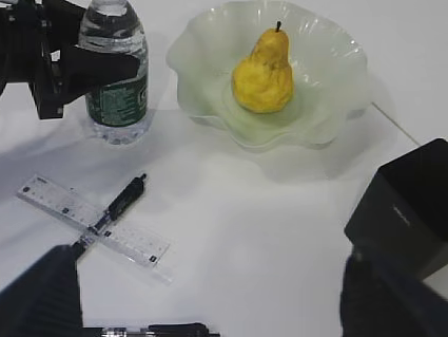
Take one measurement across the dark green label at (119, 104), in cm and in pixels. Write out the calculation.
Actual size ~ 5.8 cm
Endpoints: (89, 114), (146, 96)
Size in pixels = sqrt((146 - 89)**2 + (114 - 96)**2) = 60 px
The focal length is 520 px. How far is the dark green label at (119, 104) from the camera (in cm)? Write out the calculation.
Distance from the camera = focal length * actual size / size in pixels = 520 * 5.8 / 60 = 50.3 cm
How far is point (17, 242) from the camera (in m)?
0.464
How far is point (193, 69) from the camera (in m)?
0.574
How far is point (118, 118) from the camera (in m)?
0.505
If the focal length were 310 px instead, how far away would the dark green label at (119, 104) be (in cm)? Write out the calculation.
Distance from the camera = focal length * actual size / size in pixels = 310 * 5.8 / 60 = 30.0 cm
